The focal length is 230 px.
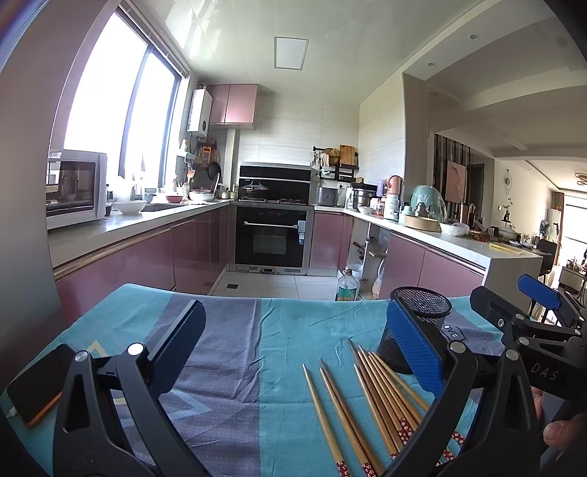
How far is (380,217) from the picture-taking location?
172.5 cm

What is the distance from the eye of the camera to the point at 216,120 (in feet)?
7.583

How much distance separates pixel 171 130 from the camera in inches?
73.65

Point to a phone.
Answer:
(36, 385)

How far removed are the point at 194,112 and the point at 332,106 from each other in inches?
68.02

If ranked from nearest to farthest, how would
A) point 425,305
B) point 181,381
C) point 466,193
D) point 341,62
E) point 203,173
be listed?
point 181,381 < point 425,305 < point 341,62 < point 203,173 < point 466,193

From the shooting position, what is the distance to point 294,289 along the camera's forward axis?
6.976ft

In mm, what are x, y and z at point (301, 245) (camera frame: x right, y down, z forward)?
(69, 96, 2415)

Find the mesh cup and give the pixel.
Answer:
(431, 302)

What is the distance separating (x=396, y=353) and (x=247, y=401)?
176 millimetres

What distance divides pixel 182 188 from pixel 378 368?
85.31 inches

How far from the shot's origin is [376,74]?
174.0cm

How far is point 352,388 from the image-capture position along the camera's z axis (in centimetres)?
20.0

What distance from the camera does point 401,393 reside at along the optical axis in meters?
0.181

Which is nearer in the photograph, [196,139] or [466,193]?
[196,139]

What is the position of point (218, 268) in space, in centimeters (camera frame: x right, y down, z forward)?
(-74.2, 31.3, 209.9)

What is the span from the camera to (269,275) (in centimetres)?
241.7

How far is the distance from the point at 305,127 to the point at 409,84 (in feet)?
4.793

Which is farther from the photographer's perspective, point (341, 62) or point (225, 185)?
point (225, 185)
